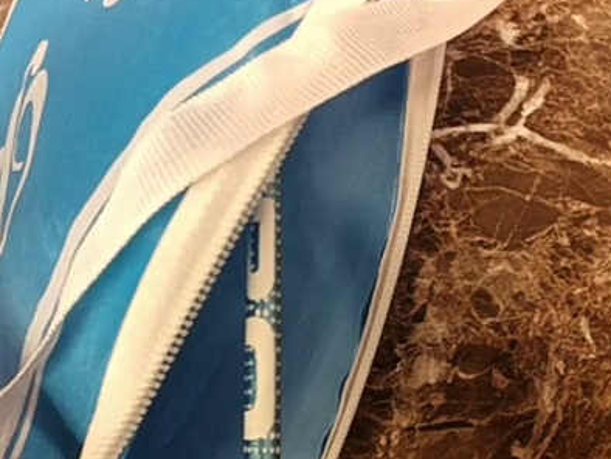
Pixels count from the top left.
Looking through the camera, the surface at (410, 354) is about 167 mm away.
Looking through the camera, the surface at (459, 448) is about 148 mm away.
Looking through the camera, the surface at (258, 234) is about 93 mm away.
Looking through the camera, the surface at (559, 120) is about 175 mm away.
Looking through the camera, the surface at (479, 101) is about 192 mm away.
